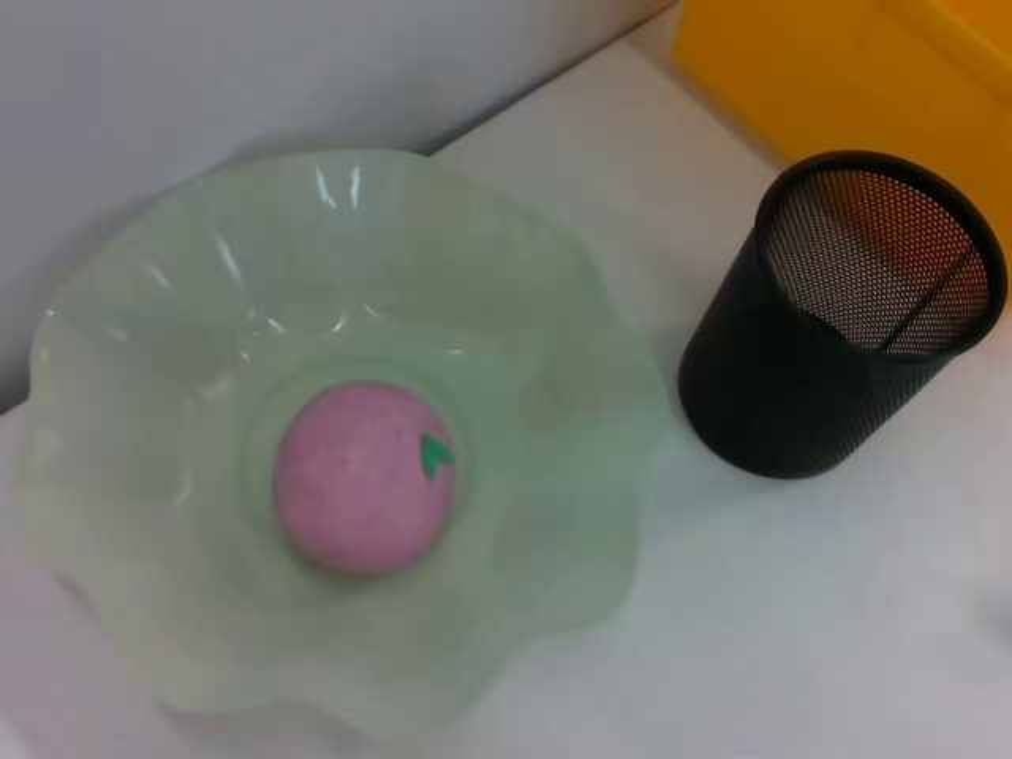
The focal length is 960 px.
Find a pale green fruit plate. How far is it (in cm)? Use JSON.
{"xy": [286, 277], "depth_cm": 38.9}
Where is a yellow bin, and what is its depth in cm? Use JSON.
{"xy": [902, 78], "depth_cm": 38.3}
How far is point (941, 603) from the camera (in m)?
0.374
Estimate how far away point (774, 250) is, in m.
0.371
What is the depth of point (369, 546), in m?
0.322
